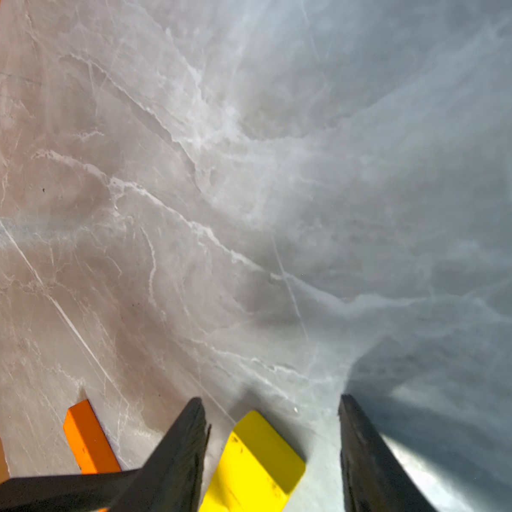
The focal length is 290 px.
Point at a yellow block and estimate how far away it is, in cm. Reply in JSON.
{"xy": [260, 470], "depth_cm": 10.6}
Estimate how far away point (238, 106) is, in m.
0.110
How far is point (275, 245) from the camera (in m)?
0.109
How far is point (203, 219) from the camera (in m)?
0.129
